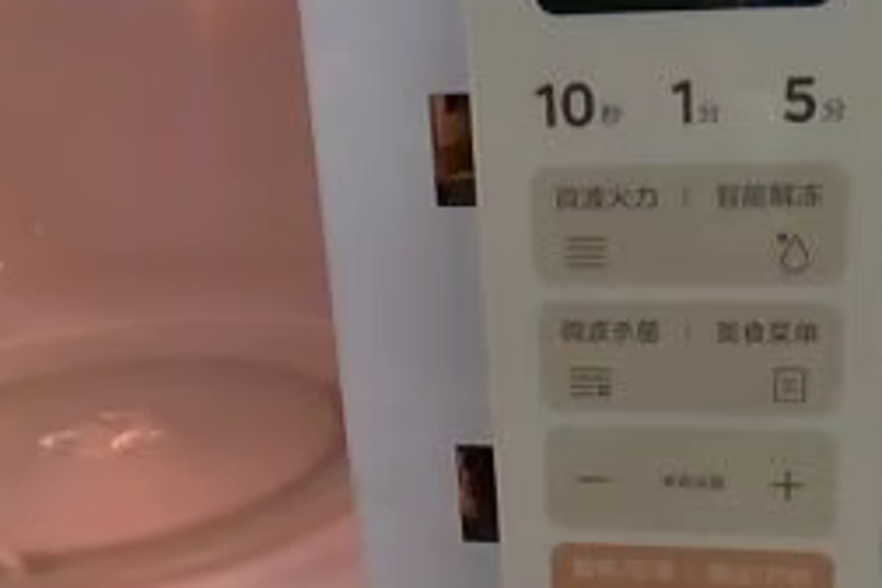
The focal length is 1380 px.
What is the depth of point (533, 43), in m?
0.248
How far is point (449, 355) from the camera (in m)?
0.278
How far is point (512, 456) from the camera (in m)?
0.284
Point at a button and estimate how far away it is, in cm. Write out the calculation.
Position in the image: (610, 477)
Edge pixels: (547, 483), (834, 483)
Size in pixels = 834 - 547 = 287 px
True size ≈ 5.7 cm
Depth = focal length · true size / size in pixels = 1380 · 5.7 / 287 = 27.4 cm
